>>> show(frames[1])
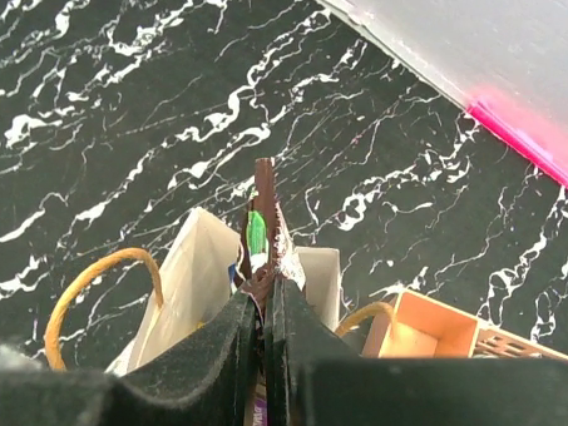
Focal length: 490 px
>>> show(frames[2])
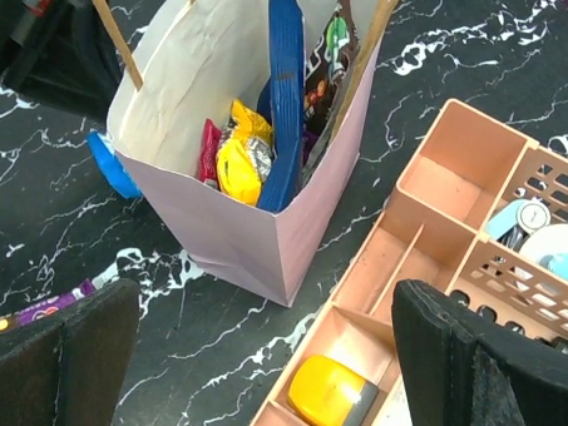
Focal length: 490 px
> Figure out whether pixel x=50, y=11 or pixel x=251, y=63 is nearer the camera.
Pixel x=50, y=11.
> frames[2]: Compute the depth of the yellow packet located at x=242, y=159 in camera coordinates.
288 millimeters.
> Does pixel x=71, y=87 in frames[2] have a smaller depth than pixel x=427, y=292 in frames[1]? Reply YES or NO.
YES.
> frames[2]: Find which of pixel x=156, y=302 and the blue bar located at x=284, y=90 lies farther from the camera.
Pixel x=156, y=302.
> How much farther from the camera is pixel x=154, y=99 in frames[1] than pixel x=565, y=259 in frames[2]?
175 millimeters.
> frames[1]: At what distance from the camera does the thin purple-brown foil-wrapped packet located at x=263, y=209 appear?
142 millimeters.
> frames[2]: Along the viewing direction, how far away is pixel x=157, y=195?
249 millimeters.
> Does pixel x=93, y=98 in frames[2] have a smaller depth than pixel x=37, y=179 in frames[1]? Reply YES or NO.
YES.
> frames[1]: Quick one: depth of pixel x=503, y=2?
455 millimeters.
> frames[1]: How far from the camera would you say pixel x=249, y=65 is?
552 millimeters.
